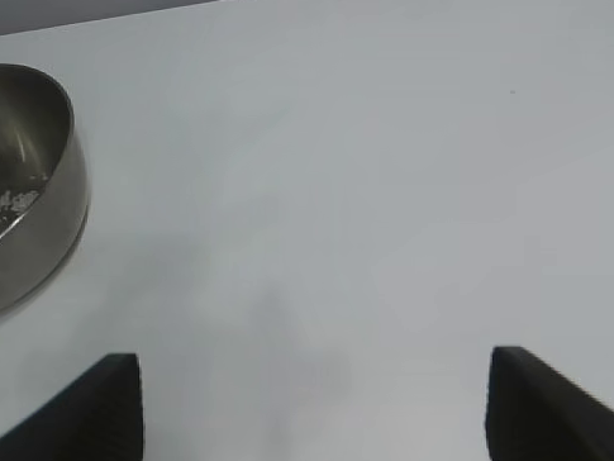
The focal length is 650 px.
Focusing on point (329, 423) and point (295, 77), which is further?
point (295, 77)

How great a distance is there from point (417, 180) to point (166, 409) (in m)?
0.215

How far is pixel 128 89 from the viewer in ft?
1.797

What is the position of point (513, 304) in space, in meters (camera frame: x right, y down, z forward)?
(0.115, 0.041, 0.364)

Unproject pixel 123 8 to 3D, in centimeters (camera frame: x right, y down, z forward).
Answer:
(-19.4, -23.5, 68.9)

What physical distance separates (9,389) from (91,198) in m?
0.149

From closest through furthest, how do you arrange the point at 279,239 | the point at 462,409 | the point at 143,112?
1. the point at 462,409
2. the point at 279,239
3. the point at 143,112

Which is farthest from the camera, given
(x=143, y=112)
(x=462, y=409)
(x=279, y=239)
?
(x=143, y=112)

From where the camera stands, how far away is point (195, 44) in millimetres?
576

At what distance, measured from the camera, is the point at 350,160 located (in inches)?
17.95

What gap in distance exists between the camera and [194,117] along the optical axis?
20.16 inches

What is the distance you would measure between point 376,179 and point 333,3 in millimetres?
224

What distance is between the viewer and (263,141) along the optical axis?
1.582 feet

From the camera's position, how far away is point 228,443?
33.5 cm

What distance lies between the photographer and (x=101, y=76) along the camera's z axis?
0.564 metres

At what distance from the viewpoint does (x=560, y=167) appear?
16.59 inches

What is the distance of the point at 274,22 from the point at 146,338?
0.325m

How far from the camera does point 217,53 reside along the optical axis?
56.3 cm

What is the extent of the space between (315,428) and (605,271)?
0.605ft

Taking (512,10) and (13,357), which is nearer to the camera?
(13,357)

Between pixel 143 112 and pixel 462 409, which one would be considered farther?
pixel 143 112

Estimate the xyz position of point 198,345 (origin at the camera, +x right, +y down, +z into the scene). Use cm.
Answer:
(-6.3, 6.6, 37.6)

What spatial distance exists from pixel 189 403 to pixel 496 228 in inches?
8.22
